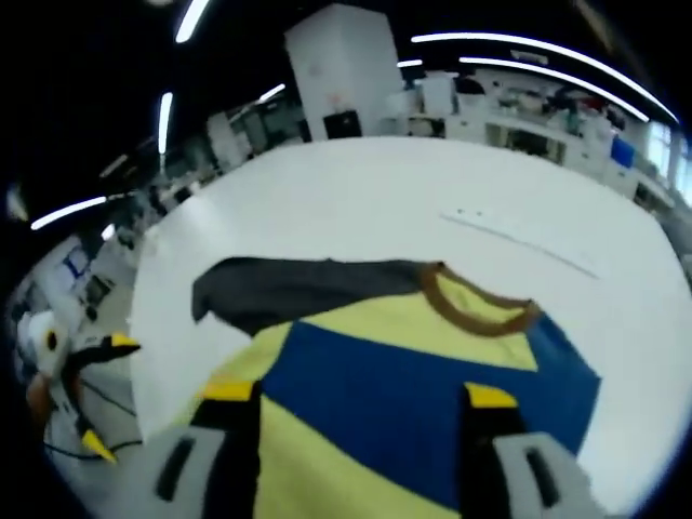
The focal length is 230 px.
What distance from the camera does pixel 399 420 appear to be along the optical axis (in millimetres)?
149

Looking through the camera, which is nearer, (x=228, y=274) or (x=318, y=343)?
(x=318, y=343)

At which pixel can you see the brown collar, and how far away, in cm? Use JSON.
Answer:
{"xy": [476, 308], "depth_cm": 20.4}

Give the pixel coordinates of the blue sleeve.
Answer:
[566, 378]

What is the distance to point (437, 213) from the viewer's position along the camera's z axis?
0.352 m

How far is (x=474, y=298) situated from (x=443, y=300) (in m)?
0.033

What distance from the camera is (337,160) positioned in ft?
2.410

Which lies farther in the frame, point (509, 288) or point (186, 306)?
point (186, 306)

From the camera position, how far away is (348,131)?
6.955ft

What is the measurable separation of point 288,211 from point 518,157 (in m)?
0.766

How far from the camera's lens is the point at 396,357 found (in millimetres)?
189

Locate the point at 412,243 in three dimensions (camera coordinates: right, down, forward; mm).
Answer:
(80, -50, 307)

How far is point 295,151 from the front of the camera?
1135 millimetres

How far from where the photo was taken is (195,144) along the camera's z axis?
3518 millimetres

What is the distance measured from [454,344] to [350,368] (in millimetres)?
96

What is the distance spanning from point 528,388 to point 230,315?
0.349 metres

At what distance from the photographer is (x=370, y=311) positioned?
0.234 metres

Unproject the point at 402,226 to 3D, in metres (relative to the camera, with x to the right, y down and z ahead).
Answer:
(0.074, -0.083, 0.342)

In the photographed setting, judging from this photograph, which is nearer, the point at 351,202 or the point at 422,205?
the point at 422,205
